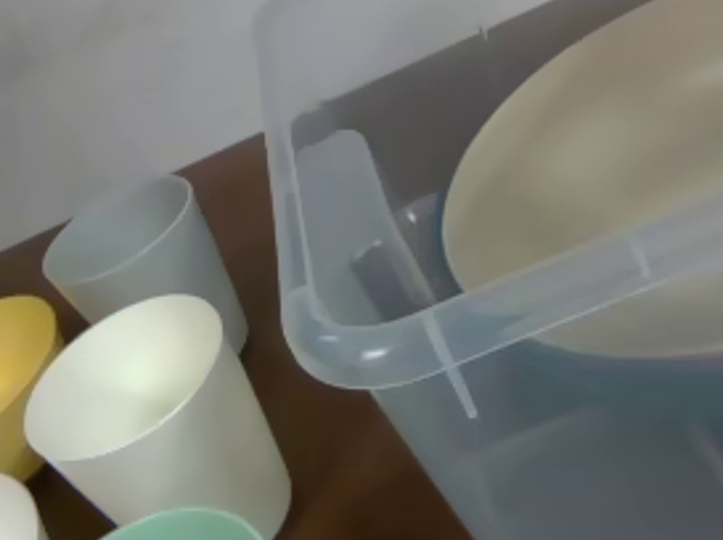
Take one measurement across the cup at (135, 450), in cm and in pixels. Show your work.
Physical size ≈ 6.3 cm
Opposite edges: (71, 481), (253, 396)
Apparent size = √((253 - 71)² + (481 - 396)²) = 201 px
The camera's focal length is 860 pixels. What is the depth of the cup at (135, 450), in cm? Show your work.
Distance = focal length · physical size / apparent size = 860 · 6.3 / 201 = 27.0 cm
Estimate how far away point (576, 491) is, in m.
0.207
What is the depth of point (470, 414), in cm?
18.4
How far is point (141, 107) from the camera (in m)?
0.613
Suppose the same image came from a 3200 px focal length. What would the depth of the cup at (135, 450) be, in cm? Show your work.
Distance = focal length · physical size / apparent size = 3200 · 6.3 / 201 = 100.3 cm
